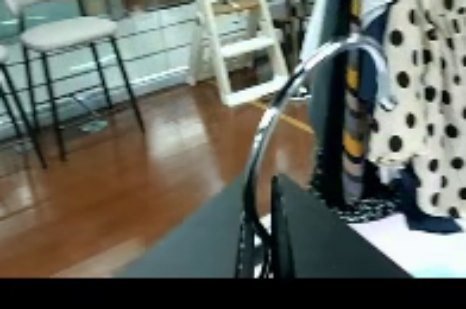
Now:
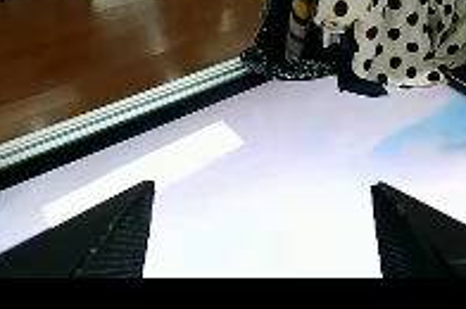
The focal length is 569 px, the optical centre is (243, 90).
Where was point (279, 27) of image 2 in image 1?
[333, 167]
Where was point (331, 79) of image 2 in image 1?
[398, 218]
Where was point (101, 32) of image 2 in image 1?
[157, 183]
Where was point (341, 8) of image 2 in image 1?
[395, 143]
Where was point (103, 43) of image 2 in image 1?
[159, 195]
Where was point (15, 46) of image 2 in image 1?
[74, 206]
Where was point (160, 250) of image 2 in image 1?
out of view
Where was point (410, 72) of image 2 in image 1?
out of view
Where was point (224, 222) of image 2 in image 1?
out of view
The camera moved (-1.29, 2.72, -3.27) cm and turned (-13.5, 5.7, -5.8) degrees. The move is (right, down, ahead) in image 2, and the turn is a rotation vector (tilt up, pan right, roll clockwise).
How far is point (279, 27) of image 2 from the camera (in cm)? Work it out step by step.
In image 1: (333, 167)
Lens distortion: small
Without the rotation = (333, 167) rotated by (13.5, -5.7, 5.8) degrees = (274, 38)
Parallax in y = 38 − 27 = 11 px
Pixels from centre = 38 − 90 = -52 px
Depth = (focal length × move down − pixels from centre × move ahead) ÷ parallax = (569 × 2.72 − (-52) × (-3.27)) ÷ 11 = (1547.68 − 170.04) ÷ 11 = 1377.64 ÷ 11 = 125.2 cm
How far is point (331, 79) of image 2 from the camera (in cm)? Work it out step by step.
In image 1: (398, 218)
Lens distortion: small
Without the rotation = (398, 218) rotated by (13.5, -5.7, 5.8) degrees = (329, 92)
Parallax in y = 92 − 79 = 13 px
Pixels from centre = 92 − 90 = 2 px
Depth = (focal length × move down − pixels from centre × move ahead) ÷ parallax = (569 × 2.72 − 2 × (-3.27)) ÷ 13 = (1547.68 − (-6.54)) ÷ 13 = 1554.22 ÷ 13 = 119.6 cm
